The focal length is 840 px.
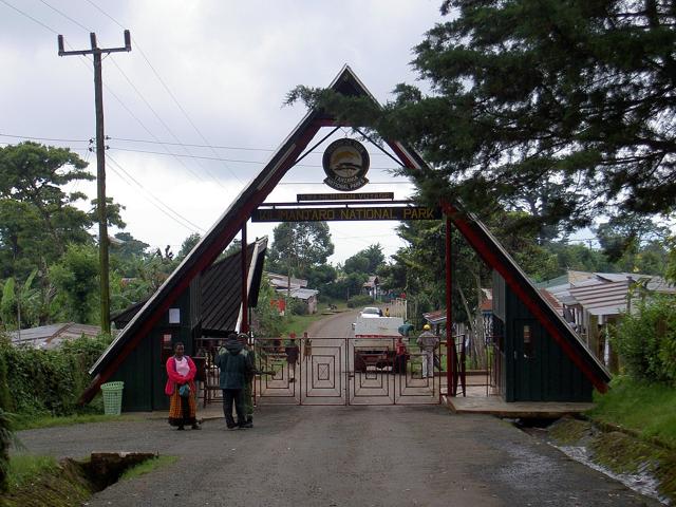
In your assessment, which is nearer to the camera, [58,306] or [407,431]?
[407,431]

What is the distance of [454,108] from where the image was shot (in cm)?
816

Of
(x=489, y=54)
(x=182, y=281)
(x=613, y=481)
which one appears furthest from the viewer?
(x=182, y=281)

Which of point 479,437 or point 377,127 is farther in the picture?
point 479,437

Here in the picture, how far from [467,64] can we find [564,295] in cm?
2683

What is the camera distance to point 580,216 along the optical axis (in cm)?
831

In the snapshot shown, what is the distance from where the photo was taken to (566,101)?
7.71 meters

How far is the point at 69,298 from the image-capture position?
3331 centimetres

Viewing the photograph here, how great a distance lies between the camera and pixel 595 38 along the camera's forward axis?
22.7 feet

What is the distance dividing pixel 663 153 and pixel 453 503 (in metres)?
3.96

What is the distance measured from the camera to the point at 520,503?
336 inches

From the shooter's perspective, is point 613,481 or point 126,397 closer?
point 613,481

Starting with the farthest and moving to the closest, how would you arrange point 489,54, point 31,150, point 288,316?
1. point 288,316
2. point 31,150
3. point 489,54

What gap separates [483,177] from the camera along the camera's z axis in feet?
27.8

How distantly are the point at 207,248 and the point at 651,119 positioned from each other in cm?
1251

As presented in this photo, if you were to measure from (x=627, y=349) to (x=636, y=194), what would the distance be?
27.7 ft

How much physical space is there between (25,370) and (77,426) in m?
1.67

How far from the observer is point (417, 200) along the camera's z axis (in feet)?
30.5

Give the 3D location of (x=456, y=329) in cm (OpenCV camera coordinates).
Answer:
(591, 376, 4200)

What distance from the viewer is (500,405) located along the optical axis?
59.7ft

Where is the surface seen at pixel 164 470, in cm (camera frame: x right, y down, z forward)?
(-214, 267, 1039)

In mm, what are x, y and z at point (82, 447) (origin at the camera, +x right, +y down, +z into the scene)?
(-3803, 2889, 12586)

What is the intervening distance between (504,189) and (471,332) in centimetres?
2733
